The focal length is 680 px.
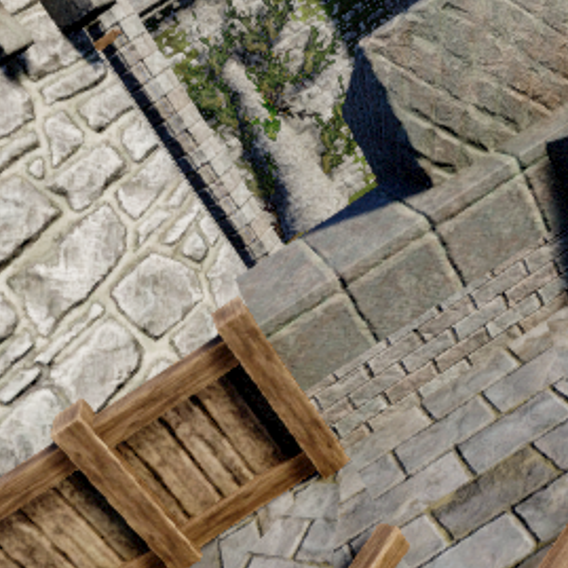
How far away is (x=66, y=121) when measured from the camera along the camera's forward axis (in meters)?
6.13

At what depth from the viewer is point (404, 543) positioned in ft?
11.0

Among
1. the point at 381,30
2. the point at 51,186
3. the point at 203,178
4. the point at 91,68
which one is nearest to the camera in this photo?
the point at 381,30

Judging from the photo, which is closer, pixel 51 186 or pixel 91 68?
pixel 51 186

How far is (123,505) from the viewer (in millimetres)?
3942

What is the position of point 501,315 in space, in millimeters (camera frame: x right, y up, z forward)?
(1350, -196, 4224)

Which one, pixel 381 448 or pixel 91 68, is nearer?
pixel 381 448

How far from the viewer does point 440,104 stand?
4004 millimetres

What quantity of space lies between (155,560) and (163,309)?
2.85 m

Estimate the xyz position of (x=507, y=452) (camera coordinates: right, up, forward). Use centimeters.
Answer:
(117, -89, 357)

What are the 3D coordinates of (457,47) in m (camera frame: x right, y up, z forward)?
(1.00, 1.37, 3.92)

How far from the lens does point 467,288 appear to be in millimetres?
4115

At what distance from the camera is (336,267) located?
398 centimetres

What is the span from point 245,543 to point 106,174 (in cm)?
376

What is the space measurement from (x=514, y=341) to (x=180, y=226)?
3.76 metres

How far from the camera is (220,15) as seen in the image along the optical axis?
3322 cm

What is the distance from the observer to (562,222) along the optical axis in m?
4.10

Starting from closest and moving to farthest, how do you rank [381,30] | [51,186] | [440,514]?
[440,514] → [381,30] → [51,186]

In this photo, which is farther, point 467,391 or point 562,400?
point 467,391

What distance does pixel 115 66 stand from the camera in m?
8.22

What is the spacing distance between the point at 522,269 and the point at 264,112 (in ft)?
104

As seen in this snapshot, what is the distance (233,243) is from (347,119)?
4.38 metres

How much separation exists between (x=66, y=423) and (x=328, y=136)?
110 feet
